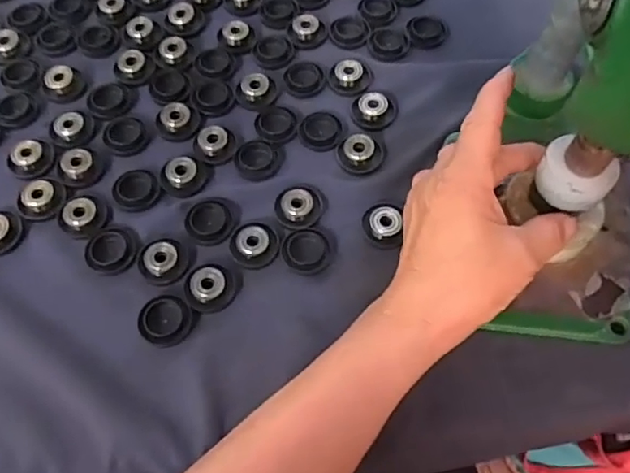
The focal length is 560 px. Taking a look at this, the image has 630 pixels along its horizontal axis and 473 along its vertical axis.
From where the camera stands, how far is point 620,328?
13.56 inches

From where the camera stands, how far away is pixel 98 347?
34.5 cm

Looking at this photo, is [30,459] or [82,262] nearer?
[30,459]

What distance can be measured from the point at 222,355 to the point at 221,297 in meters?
0.038

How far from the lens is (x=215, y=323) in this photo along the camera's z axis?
0.356 metres

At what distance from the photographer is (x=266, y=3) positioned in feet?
1.582

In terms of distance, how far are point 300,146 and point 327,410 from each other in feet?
0.693

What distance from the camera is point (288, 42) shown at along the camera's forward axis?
18.17 inches

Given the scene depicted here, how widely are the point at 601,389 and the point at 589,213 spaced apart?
0.106 m

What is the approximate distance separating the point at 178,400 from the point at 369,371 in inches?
5.10

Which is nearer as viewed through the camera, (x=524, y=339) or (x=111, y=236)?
(x=524, y=339)

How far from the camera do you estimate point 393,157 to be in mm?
410

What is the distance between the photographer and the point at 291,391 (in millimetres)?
273

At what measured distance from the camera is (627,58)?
23.2cm

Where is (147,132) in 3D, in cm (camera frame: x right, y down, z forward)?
(-12.5, -7.7, 42.0)

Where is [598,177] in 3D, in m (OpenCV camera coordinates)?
(0.149, -0.031, 0.295)

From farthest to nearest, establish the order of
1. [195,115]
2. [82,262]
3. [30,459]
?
[195,115] > [82,262] > [30,459]

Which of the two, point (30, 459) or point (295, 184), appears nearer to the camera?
point (30, 459)

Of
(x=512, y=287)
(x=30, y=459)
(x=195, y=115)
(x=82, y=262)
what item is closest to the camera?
(x=512, y=287)

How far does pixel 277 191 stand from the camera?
0.398 m

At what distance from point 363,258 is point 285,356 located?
0.274 feet

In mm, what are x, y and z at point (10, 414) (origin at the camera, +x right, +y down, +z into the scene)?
(-178, 103, 328)

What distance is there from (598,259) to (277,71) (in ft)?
0.880
